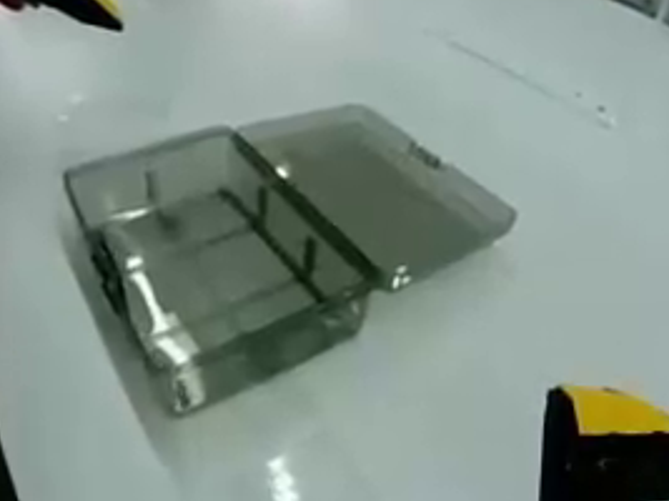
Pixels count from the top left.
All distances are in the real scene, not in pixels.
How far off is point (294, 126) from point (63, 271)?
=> 18.8cm.
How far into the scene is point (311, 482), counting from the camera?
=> 21.9cm.
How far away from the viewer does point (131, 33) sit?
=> 56.2cm.
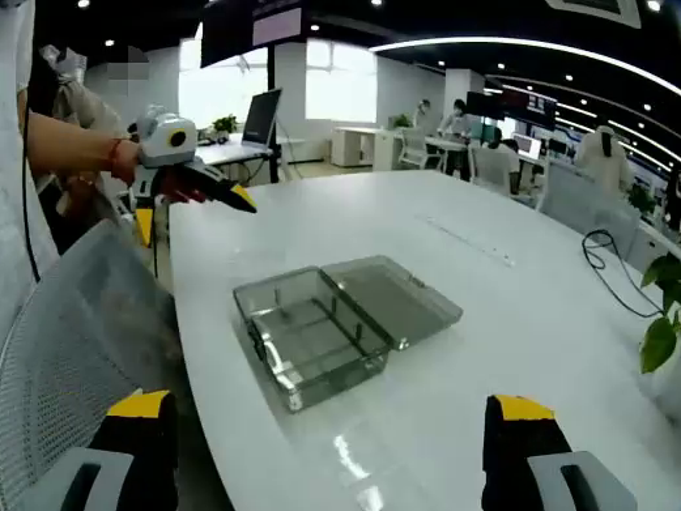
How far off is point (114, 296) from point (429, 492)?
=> 37.4cm.
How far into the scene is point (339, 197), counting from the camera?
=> 78.1cm.
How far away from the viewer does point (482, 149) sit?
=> 192.8cm.
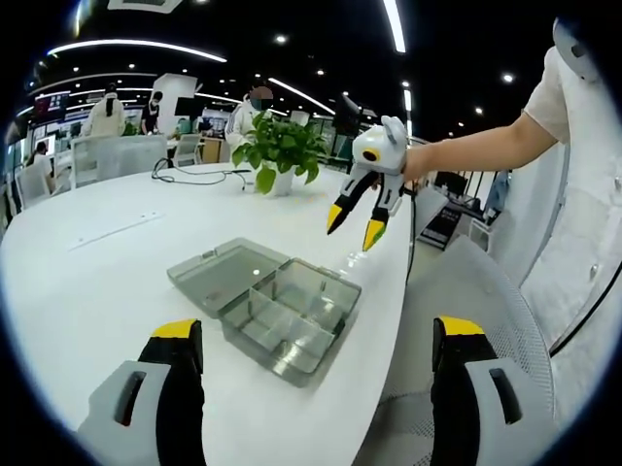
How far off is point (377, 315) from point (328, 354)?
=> 11.4cm.
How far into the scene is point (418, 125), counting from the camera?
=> 455.0cm.
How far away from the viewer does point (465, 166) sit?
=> 28.7cm.
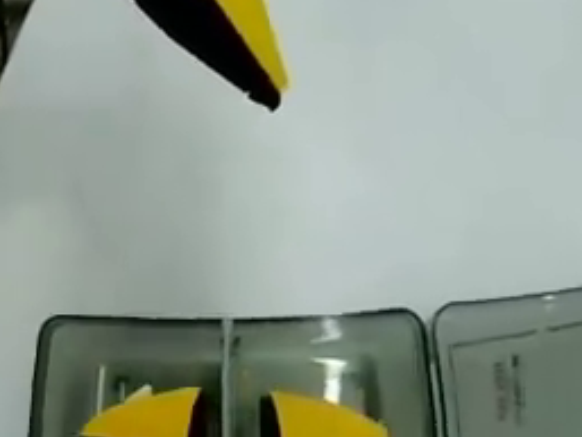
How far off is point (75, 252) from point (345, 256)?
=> 11.2cm.
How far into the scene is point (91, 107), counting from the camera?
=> 22.5cm.
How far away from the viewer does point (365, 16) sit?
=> 26.8cm.
